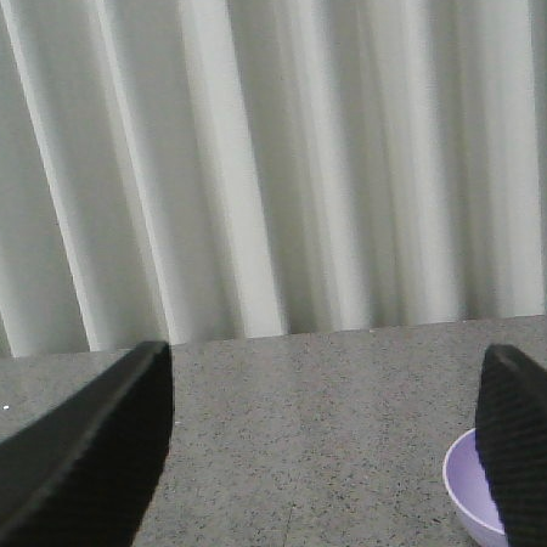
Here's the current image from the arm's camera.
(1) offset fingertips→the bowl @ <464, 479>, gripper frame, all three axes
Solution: right 11.0 cm, then down 28.4 cm, then forward 28.0 cm
